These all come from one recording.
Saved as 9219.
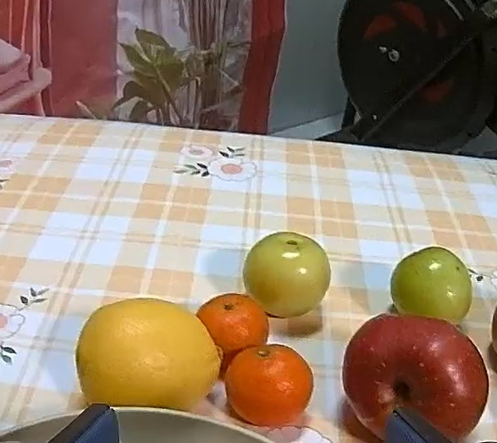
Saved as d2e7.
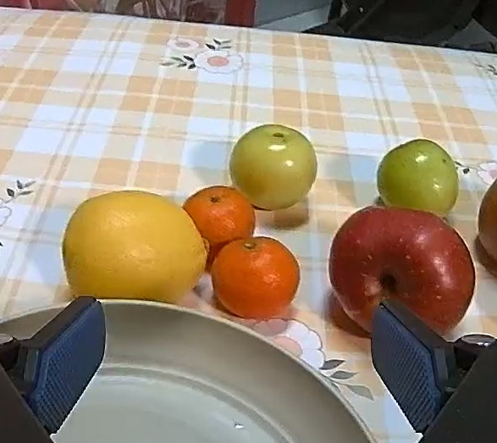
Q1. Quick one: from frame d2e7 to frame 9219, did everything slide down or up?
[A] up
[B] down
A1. [B]

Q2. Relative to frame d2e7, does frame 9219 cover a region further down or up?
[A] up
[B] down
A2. [A]

